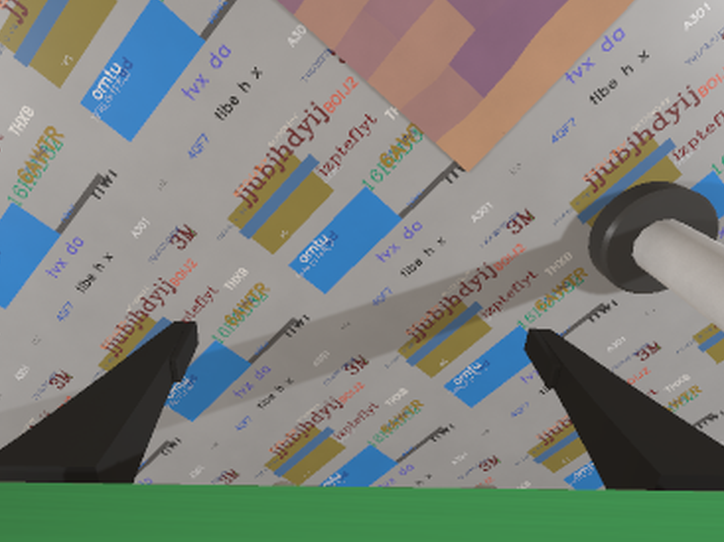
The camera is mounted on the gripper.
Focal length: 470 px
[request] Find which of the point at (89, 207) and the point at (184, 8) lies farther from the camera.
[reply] point at (89, 207)
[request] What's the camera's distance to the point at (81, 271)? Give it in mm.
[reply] 367
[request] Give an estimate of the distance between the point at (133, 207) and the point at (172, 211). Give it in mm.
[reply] 30
